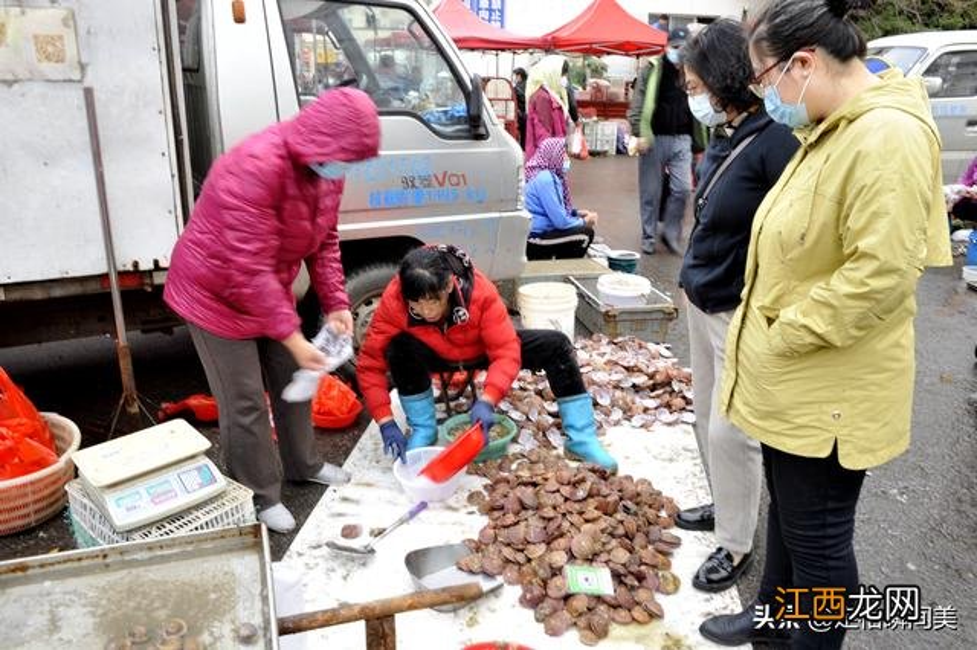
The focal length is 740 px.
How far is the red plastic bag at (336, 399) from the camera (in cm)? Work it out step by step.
Edge pixels: (336, 375), (336, 430)
Actual span ≈ 29.9 cm
Span in pixels = 430 - 375 = 55 px
Depth = focal length × actual span / span in pixels = 740 × 29.9 / 55 = 402.3 cm
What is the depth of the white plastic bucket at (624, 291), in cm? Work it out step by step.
Edge pixels: (595, 285), (651, 293)
Actual span ≈ 38.0 cm
Span in pixels = √((651 - 595)² + (293 - 285)²) = 57 px
Depth = focal length × actual span / span in pixels = 740 × 38.0 / 57 = 493.3 cm
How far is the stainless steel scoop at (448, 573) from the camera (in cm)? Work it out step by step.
Edge pixels: (404, 559), (502, 585)
Actual span ≈ 37.7 cm
Span in pixels = √((502 - 404)² + (585 - 559)²) = 101 px
Depth = focal length × actual span / span in pixels = 740 × 37.7 / 101 = 276.2 cm
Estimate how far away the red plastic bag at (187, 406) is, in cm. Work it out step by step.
Edge pixels: (158, 409), (218, 409)
Actual span ≈ 32.8 cm
Span in pixels = 218 - 158 = 60 px
Depth = focal length × actual span / span in pixels = 740 × 32.8 / 60 = 404.5 cm
